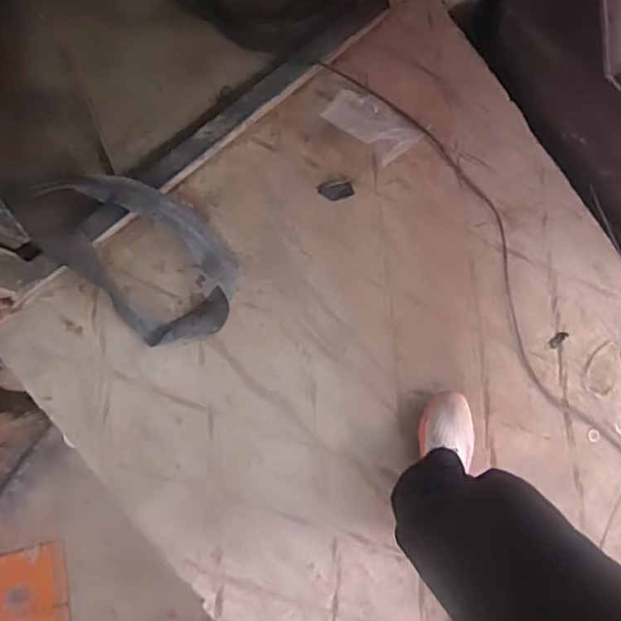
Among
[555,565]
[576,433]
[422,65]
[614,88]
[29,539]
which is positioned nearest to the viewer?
[555,565]

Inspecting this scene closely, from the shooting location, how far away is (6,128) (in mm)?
1231

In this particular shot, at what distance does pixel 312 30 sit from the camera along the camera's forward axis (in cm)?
119.2

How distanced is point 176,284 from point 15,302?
27.3 centimetres

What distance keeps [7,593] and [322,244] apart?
1.027 m

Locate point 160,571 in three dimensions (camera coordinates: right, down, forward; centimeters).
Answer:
(-32.4, 56.2, 153.8)

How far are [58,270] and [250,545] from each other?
2.030 ft

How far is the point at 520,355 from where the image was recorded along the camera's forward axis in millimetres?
1285

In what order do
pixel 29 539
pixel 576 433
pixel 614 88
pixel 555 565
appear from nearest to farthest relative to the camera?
1. pixel 555 565
2. pixel 614 88
3. pixel 576 433
4. pixel 29 539

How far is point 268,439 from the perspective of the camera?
1251mm

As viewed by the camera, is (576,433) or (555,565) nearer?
(555,565)

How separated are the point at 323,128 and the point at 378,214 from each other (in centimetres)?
21.0

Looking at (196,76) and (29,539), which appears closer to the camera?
(196,76)

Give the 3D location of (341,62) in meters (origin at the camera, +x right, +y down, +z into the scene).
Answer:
(0.065, -0.516, 1.200)

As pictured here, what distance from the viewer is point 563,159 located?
1.322 metres

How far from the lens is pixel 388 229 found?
1.234m

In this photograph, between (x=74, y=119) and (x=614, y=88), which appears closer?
(x=614, y=88)

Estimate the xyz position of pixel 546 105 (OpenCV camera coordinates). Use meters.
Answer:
(0.521, -0.452, 1.252)

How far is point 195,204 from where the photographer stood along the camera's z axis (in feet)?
3.944

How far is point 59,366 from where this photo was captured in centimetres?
118.8

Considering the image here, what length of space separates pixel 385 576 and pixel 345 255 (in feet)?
2.053

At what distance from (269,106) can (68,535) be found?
1.053 metres

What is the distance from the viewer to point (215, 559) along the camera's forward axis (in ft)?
4.093
